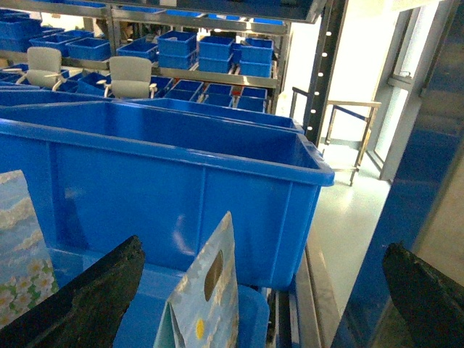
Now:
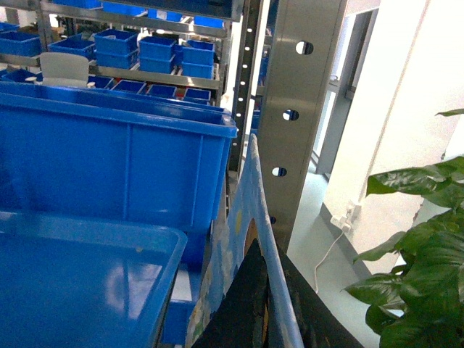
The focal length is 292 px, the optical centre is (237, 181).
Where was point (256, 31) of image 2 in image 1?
[338, 35]
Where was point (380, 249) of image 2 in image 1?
out of view
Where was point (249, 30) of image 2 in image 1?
[328, 34]
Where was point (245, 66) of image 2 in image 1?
[321, 74]
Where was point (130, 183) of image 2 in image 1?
[201, 231]
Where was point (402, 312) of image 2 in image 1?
out of view
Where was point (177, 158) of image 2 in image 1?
[258, 206]
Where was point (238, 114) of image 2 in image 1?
[312, 128]
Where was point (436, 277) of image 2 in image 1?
out of view
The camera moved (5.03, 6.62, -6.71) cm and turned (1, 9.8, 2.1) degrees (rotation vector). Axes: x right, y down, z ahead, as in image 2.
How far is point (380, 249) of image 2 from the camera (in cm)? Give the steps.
In image 1: out of view, so can't triangulate
Estimated depth ~ 102.8 cm
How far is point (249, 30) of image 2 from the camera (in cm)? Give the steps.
In image 1: (328, 34)
Lens distortion: small
Corrected for the turn = (328, 34) rotated by (-1, -9.8, -2.1) degrees = (270, 43)
Shift in x = 270 - 249 = 21 px
Pixels from centre = 270 - 237 = 33 px
Depth = (focal length * move right - pixels from centre * move ahead) / shift = (292 * 5.03 - 33 * (-6.71)) / 21 = (1468.76 - (-221.43)) / 21 = 1690.19 / 21 = 80.5 cm
